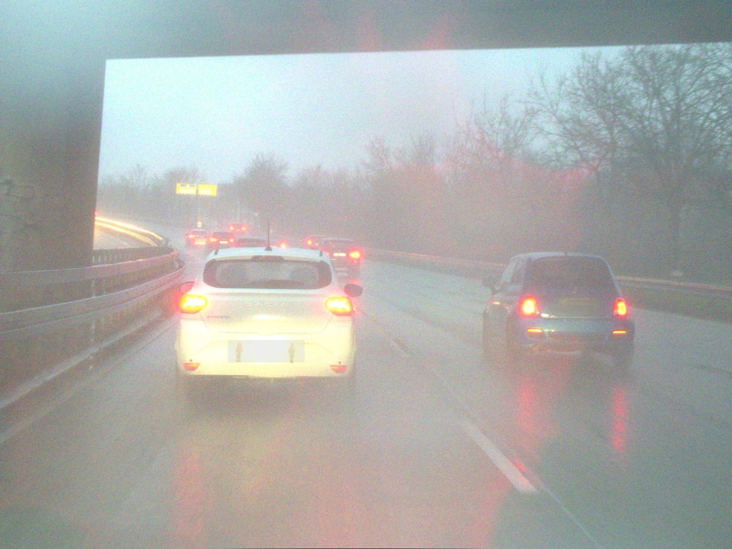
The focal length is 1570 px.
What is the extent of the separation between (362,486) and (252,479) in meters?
0.97

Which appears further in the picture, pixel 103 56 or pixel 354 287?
pixel 103 56

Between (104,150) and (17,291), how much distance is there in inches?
218

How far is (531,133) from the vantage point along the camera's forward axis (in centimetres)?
1922

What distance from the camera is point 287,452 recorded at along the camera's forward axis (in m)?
13.6

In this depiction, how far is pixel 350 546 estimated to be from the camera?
44.3 feet

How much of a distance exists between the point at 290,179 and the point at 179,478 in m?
2.76

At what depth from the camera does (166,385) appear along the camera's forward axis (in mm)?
13584

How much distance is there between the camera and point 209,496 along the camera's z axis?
13449 millimetres

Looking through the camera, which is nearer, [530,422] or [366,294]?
[366,294]

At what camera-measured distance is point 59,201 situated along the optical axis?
2343 centimetres

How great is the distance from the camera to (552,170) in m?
19.2

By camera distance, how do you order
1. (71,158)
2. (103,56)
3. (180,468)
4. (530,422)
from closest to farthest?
(180,468), (530,422), (71,158), (103,56)

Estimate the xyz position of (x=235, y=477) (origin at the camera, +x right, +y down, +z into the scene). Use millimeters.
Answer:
(-1131, 1751, 13573)

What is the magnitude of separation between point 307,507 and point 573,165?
23.4 ft

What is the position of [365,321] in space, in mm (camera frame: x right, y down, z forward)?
(-3, 407, 13749)

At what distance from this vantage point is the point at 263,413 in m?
13.7

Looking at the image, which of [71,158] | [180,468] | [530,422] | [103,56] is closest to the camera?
[180,468]

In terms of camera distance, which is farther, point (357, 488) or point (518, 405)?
point (518, 405)

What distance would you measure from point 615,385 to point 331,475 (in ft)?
21.3

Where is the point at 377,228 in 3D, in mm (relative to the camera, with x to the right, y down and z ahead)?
(102, -393, 13675)

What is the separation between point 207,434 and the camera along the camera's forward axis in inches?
532

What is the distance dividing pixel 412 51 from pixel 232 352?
13.6m
